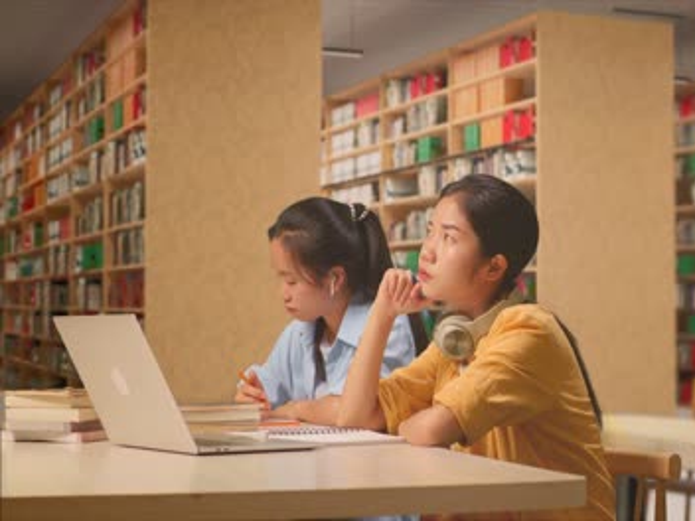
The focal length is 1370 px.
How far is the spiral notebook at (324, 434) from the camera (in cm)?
234.0
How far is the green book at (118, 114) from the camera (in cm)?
869.5
